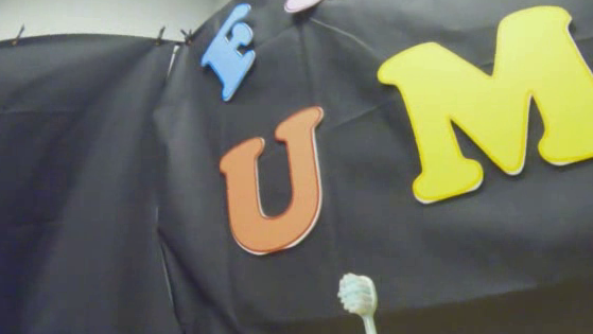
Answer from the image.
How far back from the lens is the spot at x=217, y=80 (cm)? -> 106.8
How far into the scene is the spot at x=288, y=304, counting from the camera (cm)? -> 65.9
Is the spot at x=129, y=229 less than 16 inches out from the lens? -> nope
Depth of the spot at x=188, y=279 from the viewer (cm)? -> 89.1
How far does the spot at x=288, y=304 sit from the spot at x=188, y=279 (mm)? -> 375
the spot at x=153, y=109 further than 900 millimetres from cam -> yep
